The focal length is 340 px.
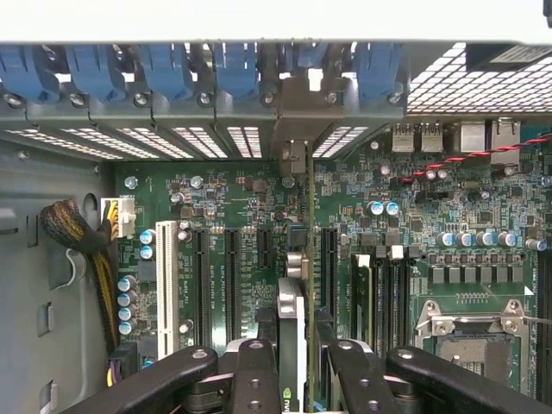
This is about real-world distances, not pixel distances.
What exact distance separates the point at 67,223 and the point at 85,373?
0.326 feet

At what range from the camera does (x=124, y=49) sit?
3.90 inches

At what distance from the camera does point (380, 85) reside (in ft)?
0.33

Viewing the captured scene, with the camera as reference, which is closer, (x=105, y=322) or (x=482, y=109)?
(x=482, y=109)

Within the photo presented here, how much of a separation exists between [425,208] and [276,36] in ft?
0.60

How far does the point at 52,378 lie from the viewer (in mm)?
164

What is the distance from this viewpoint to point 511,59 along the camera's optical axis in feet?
0.28

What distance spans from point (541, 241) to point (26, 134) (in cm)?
28.2

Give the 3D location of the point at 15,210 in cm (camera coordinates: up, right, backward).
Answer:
(0.1, -10.9, -14.0)

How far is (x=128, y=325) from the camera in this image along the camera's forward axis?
0.21 m

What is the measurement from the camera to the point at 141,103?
0.11 meters

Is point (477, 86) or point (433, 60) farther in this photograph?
point (477, 86)

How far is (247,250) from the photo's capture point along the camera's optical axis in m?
0.22

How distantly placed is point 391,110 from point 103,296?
191 millimetres

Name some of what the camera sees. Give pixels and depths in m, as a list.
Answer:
- gpu [294, 345]: 0.136 m

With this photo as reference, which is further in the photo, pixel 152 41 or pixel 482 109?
pixel 482 109

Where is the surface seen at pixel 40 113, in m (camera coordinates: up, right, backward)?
(0.031, -0.075, -0.107)

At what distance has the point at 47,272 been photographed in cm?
16.2
